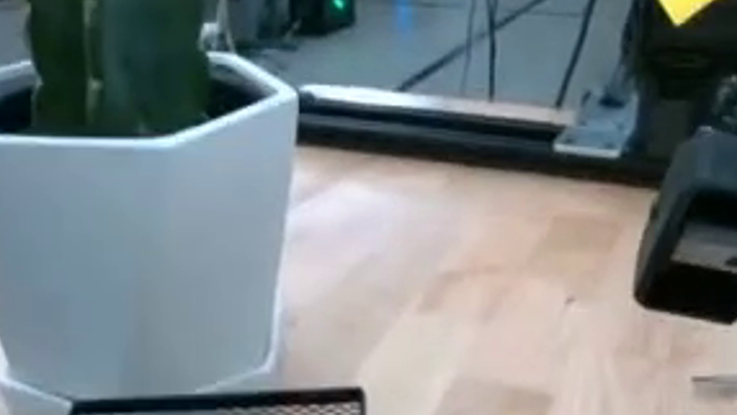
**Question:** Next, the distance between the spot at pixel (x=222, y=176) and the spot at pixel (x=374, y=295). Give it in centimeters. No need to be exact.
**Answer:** 18 cm.

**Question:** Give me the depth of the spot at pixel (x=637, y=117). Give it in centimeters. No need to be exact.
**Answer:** 63 cm.

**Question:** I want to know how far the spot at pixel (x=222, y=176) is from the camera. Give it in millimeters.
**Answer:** 313 mm.

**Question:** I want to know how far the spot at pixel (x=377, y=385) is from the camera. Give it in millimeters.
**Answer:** 387 mm.

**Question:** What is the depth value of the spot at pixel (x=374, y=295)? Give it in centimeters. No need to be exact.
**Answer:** 47 cm.

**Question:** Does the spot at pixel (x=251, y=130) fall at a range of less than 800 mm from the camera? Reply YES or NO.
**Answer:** YES.

